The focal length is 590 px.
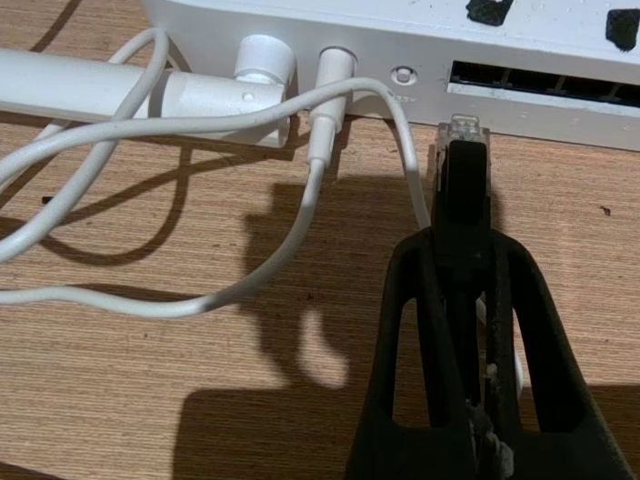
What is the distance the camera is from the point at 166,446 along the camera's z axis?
133 mm

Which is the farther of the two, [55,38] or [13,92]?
[55,38]

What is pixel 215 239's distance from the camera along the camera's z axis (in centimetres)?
15.4

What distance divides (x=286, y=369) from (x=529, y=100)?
0.297ft

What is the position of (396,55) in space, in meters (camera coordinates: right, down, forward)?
(0.018, -0.043, 0.142)

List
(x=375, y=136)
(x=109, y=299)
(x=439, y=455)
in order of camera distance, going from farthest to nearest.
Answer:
(x=375, y=136), (x=109, y=299), (x=439, y=455)

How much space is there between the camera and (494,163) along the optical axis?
0.160m

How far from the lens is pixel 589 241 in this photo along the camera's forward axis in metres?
0.149

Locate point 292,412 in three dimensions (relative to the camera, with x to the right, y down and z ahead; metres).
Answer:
(-0.006, 0.039, 0.134)

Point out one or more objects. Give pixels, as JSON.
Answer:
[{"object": "ethernet cable", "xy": [464, 128]}, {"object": "thin white cord", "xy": [99, 135]}]

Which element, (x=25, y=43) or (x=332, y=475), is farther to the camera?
(x=25, y=43)

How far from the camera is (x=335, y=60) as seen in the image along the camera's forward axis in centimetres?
14.3

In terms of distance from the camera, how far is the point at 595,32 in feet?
0.434

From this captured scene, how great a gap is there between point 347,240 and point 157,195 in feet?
0.164

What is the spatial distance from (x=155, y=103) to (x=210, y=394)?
6.5 cm

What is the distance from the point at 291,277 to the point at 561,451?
0.085 m

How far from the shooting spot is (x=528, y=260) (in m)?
0.110

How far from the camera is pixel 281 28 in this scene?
5.54 inches
